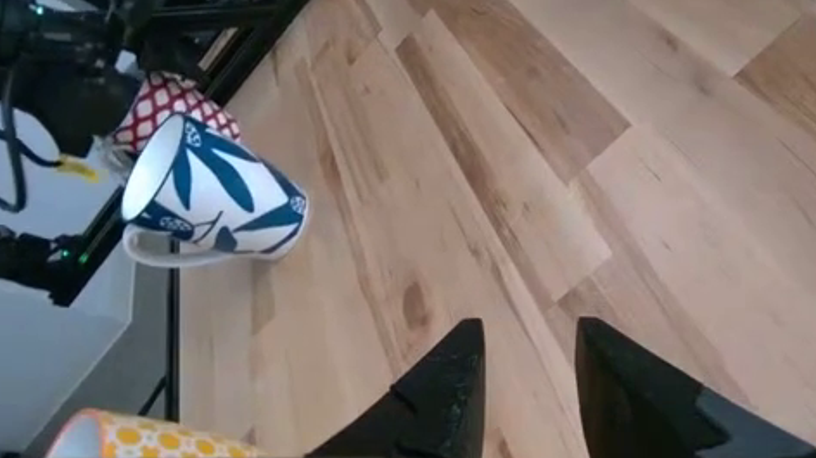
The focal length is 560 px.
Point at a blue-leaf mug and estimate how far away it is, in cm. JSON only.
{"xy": [210, 196], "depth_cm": 37.2}
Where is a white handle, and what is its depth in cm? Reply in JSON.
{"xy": [175, 261], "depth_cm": 42.1}
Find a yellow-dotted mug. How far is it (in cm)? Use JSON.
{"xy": [101, 436], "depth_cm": 27.4}
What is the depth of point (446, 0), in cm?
42.3
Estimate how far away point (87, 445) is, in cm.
29.2
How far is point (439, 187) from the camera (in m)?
0.35
